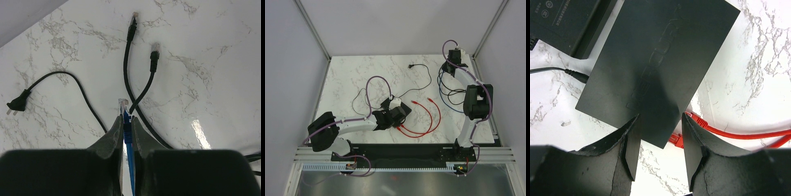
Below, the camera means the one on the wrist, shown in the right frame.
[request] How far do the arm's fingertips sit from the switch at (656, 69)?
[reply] roughly 2 in
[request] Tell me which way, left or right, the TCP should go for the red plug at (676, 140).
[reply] Going by the photo, right.
